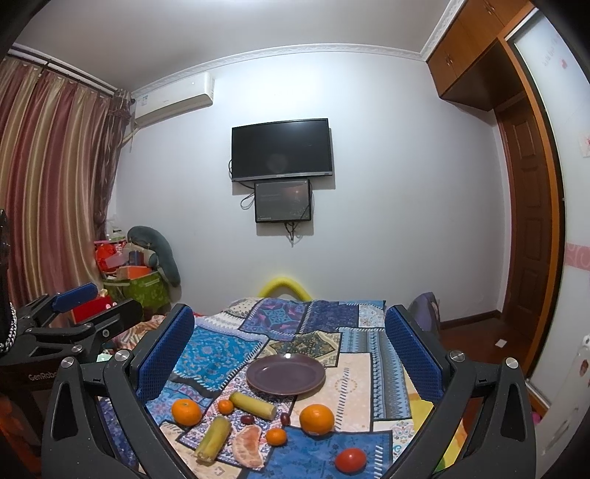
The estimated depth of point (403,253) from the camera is 1.54 m.
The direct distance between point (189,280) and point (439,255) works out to 2.04 m.
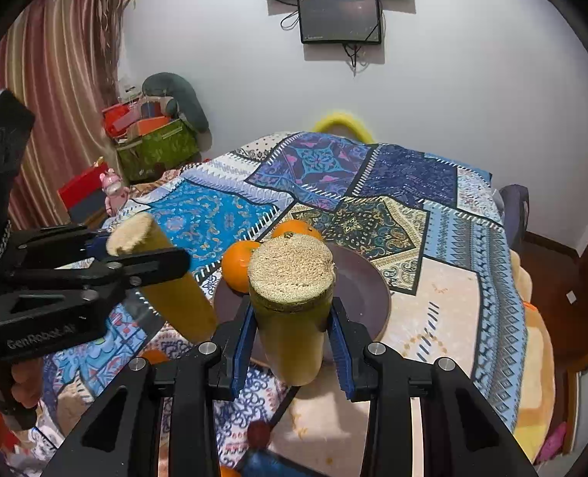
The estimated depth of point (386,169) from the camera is 0.48 m.
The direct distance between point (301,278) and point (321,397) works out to 0.16 m.
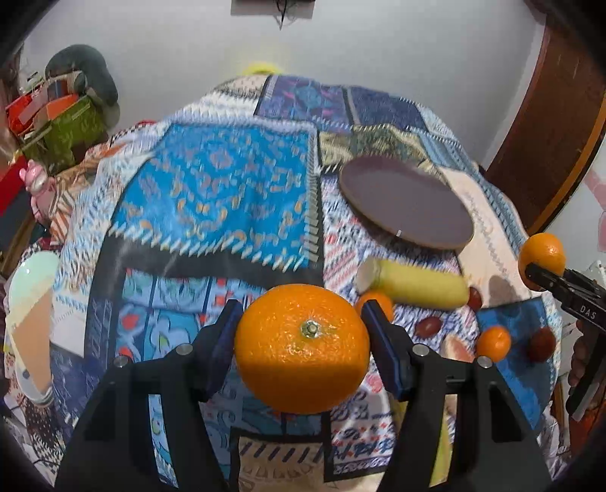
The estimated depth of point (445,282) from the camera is 0.18 m.
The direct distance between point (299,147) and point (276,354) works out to 0.32 m.
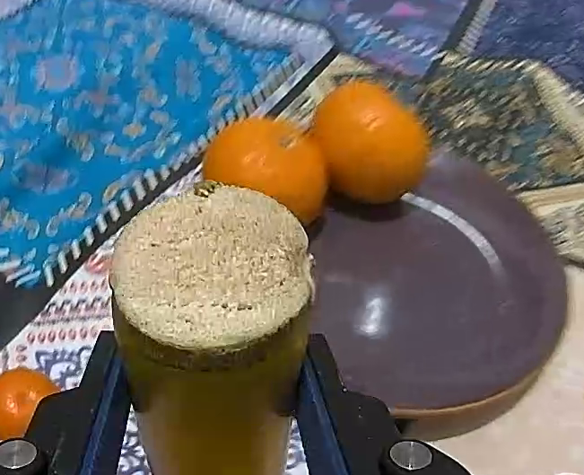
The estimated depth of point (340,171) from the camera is 0.28 m.
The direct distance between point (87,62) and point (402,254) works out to 0.25 m.
